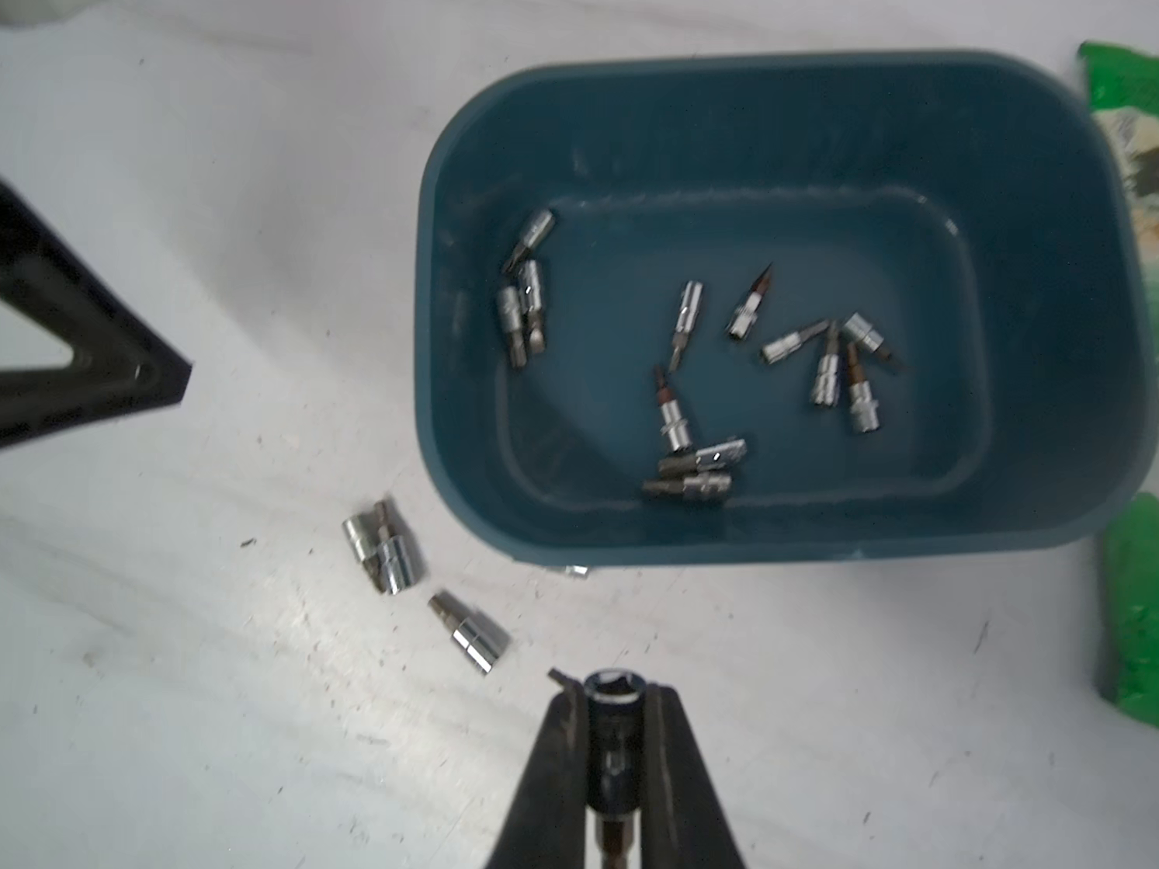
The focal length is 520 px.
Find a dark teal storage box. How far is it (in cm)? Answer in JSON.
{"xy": [916, 177], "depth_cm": 24.2}
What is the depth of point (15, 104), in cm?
25.2
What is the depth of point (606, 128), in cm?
21.6
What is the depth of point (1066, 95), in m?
0.19
